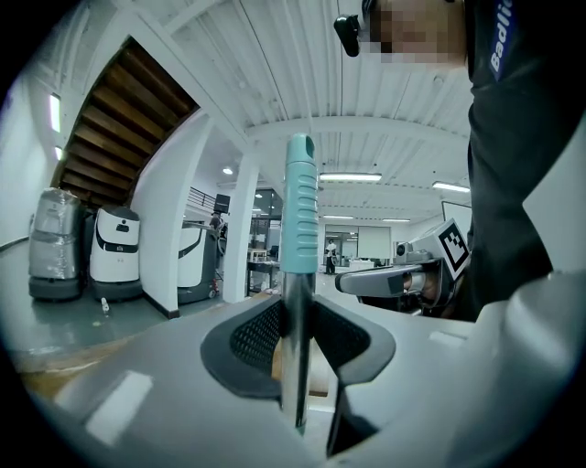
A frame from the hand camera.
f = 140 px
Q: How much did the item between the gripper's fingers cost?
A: The photo can't tell us its price.
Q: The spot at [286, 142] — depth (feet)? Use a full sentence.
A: The spot at [286, 142] is at a depth of 7 feet.
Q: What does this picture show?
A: A fisheye view shows a gripper with dark textured fingers around a metal rod with a teal handle, with a person at the right and white machines in the background.
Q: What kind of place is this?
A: A large indoor workspace
